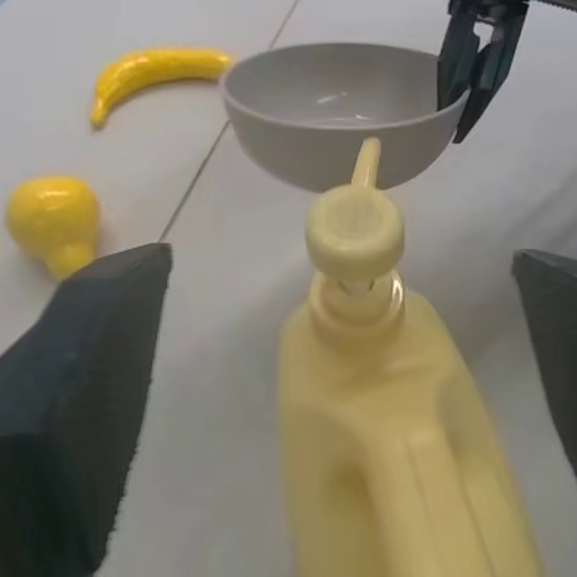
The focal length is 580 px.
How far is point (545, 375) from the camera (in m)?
0.089
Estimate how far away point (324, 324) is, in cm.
17.3
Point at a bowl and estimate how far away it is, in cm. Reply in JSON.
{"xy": [306, 104], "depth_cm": 32.7}
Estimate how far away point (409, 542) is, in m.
0.134
